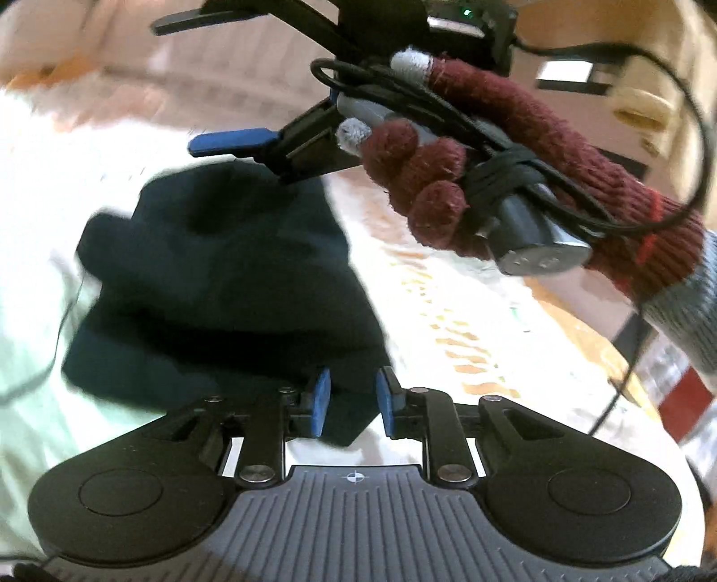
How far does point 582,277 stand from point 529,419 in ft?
3.032

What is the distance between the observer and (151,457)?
0.190ft

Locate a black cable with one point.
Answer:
[706, 153]

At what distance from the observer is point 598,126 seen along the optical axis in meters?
0.768

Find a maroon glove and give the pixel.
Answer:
(545, 122)

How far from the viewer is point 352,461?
187mm

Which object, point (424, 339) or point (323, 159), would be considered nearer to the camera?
point (323, 159)

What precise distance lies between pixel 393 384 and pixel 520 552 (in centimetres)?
7.9

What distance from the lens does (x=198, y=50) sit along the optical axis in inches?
36.35

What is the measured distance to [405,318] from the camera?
40.3 cm

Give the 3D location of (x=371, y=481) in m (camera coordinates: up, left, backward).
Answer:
(-0.036, -0.003, -0.059)

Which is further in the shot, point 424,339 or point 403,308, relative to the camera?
point 403,308

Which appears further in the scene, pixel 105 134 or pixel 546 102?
pixel 546 102

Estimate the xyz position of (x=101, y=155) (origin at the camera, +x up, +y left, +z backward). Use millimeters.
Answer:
(275, 481, -453)

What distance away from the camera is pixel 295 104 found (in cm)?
113.0

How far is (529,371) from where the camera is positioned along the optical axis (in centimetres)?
40.1

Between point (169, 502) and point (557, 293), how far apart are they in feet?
3.361

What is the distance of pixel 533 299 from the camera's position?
0.689 metres

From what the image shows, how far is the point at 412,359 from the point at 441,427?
0.252 metres
